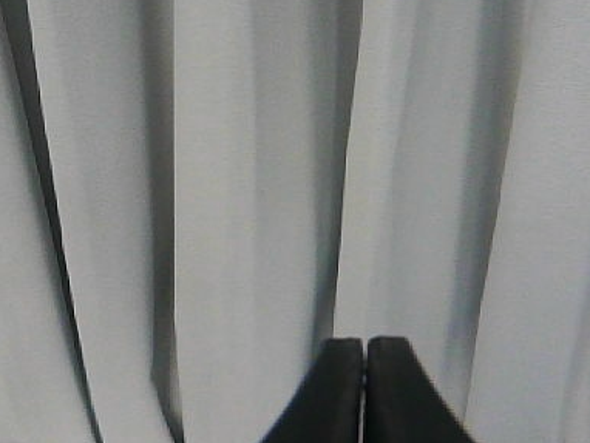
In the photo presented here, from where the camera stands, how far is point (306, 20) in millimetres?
512

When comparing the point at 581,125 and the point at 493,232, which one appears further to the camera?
the point at 493,232

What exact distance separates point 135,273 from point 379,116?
0.793ft

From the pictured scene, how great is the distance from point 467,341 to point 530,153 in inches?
7.36

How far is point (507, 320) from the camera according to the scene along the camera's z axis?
0.57m

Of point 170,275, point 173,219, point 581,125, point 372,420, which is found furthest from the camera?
point 170,275

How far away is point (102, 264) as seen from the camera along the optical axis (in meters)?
0.61

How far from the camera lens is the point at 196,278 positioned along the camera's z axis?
0.60 meters

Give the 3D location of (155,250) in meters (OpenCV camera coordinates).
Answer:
(-0.112, 0.023, 0.627)

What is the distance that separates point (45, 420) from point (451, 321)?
15.07 inches

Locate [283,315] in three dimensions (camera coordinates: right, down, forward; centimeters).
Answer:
(-0.9, 7.5, 60.8)

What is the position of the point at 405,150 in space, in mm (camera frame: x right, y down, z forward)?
(78, -50, 529)

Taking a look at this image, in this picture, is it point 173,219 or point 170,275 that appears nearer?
point 173,219

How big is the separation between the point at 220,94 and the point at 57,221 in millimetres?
202

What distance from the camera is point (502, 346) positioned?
0.58 meters

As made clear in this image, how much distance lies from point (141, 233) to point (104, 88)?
0.12m

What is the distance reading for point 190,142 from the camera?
548 mm

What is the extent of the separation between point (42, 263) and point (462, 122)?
354 millimetres

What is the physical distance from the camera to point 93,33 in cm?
53.1

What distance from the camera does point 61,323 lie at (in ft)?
2.19

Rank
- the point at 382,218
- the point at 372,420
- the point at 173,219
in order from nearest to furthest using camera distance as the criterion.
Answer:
the point at 372,420 → the point at 382,218 → the point at 173,219

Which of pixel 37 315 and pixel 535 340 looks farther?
pixel 37 315

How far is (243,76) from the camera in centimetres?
51.5
